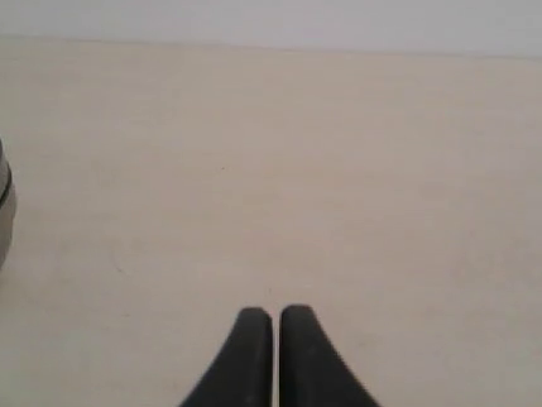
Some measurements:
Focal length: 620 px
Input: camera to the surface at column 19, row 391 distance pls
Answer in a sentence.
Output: The surface at column 19, row 391 appears at a camera distance of 12.4 inches.
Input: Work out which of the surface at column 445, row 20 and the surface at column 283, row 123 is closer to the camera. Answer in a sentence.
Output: When the surface at column 445, row 20 and the surface at column 283, row 123 are compared by distance to the camera, the closer is the surface at column 283, row 123.
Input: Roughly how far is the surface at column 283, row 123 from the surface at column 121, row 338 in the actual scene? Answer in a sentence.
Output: The segment joining the surface at column 283, row 123 and the surface at column 121, row 338 has a length of 10.3 inches.
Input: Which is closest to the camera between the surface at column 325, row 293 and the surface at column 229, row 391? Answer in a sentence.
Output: Checking the surface at column 325, row 293 against the surface at column 229, row 391, the one with less depth is the surface at column 229, row 391.
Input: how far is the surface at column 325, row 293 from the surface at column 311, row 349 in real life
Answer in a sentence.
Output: The distance of the surface at column 311, row 349 from the surface at column 325, row 293 is about 11.1 inches.
